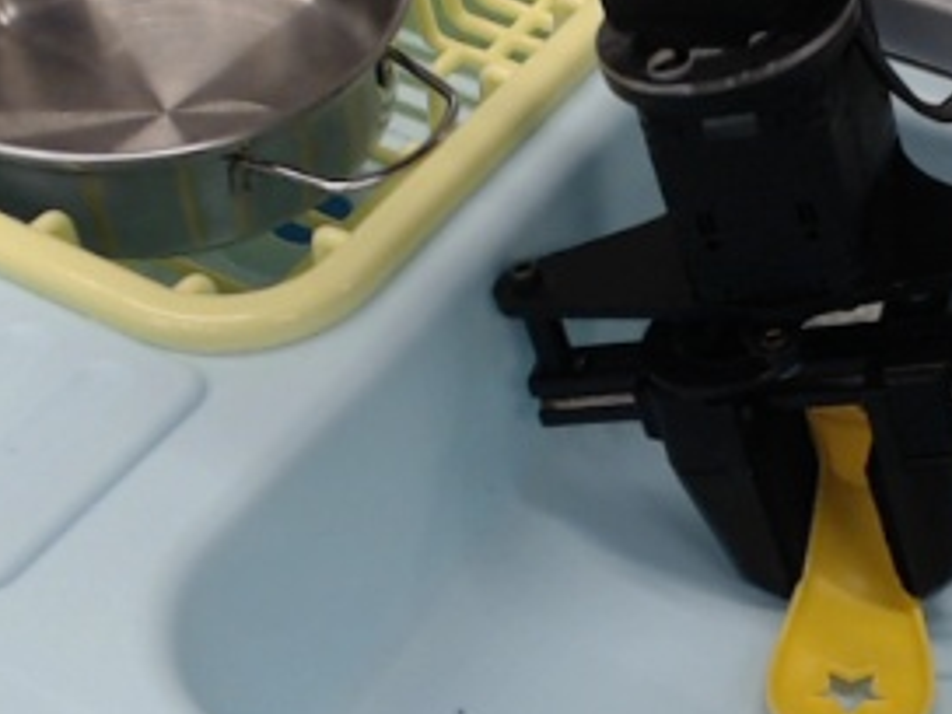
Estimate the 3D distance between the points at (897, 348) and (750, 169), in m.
0.04
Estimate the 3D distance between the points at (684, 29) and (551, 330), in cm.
7.2
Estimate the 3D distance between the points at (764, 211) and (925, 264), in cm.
2.8
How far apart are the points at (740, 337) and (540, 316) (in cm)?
3.4
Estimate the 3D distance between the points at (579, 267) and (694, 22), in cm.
6.3
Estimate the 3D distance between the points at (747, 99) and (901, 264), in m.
0.05
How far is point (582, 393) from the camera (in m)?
0.36
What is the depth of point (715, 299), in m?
0.34
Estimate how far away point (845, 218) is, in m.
0.33
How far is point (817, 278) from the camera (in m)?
0.33
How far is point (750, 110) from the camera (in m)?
0.31
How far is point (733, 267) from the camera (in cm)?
33.4
